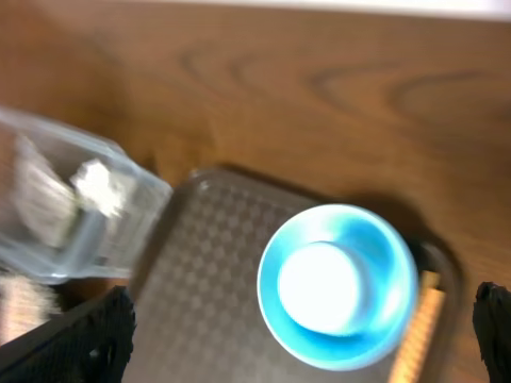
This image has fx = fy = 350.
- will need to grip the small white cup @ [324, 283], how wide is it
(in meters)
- 0.061 meters.
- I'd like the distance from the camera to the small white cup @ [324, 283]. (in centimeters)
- 22.3 centimeters.
